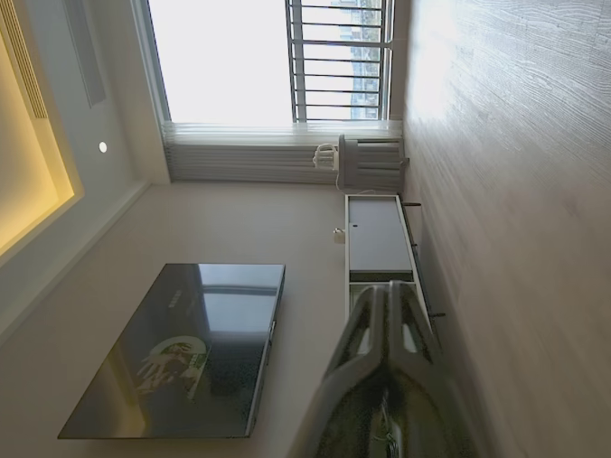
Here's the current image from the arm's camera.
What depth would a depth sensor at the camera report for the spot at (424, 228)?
Maybe 2.77 m.
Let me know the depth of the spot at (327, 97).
Somewhere near 3.79 m.
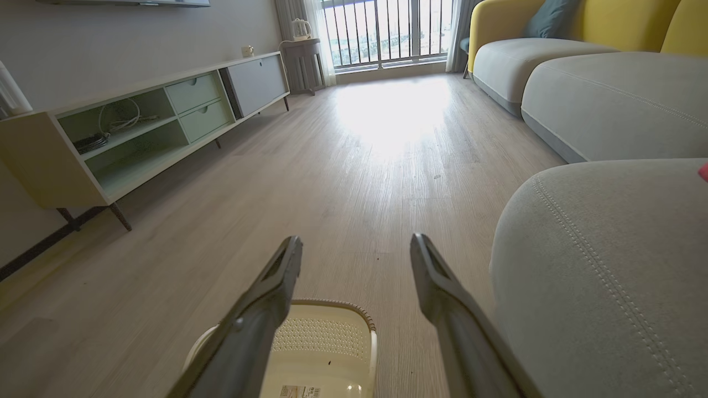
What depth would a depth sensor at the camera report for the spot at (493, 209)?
Maybe 0.91 m.
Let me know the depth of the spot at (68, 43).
Somewhere near 1.17 m.
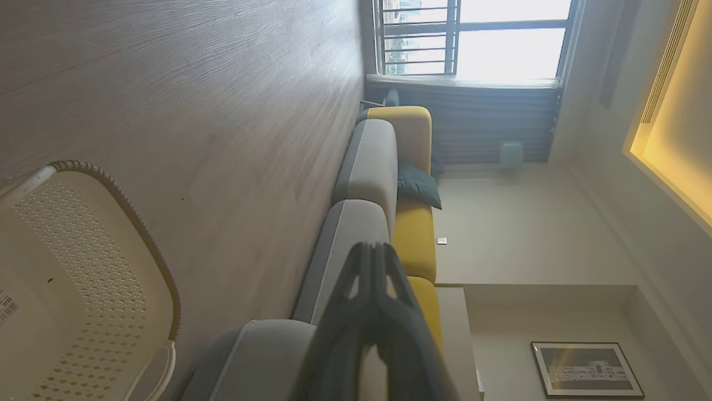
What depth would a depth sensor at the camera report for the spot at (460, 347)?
Maybe 2.04 m.
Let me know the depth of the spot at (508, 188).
Somewhere near 3.41 m.
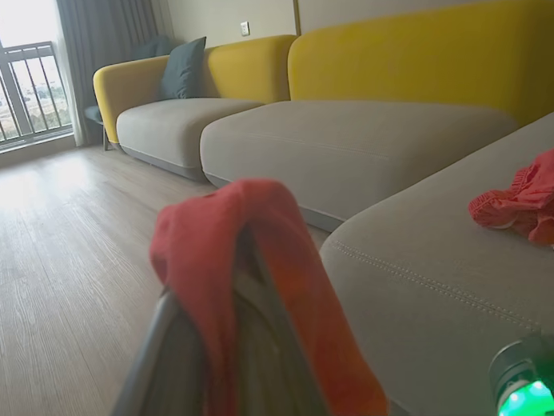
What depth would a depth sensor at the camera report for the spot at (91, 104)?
Maybe 3.16 m.
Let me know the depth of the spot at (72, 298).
Somewhere near 1.19 m.
